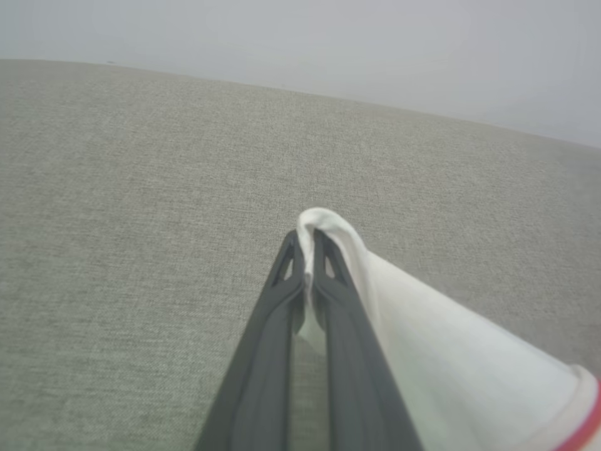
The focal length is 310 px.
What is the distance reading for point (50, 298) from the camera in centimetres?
14.7

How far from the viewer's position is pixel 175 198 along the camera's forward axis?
19.6 cm

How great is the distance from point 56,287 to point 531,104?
0.673m

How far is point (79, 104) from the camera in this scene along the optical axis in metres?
0.262

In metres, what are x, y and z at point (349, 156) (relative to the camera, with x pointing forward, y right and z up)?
(0.251, 0.041, 0.057)

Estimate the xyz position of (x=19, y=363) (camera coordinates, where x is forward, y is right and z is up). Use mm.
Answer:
(128, -113, -56)

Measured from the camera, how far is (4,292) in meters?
0.146

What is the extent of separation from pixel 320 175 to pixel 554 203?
0.205 meters

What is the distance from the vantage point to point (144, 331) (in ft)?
0.466

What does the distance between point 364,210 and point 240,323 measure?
10.8 cm

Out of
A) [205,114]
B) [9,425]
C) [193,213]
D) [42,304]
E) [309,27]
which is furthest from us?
[309,27]

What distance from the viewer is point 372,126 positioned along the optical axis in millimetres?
301

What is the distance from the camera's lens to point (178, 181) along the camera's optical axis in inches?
8.11

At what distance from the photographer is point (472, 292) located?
17.3 cm

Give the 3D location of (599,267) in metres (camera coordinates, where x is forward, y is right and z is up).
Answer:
(0.198, 0.213, -0.030)

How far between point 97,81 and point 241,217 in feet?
0.767

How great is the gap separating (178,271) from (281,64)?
16.67 inches

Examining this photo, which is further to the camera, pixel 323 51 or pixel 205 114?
pixel 323 51

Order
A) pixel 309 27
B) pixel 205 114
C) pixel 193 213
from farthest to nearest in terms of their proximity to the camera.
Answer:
pixel 309 27, pixel 205 114, pixel 193 213

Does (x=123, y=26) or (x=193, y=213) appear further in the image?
(x=123, y=26)

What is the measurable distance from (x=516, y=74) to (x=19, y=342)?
65.0cm

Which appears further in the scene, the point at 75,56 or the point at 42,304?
the point at 75,56

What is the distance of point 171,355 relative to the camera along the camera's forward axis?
0.137 m
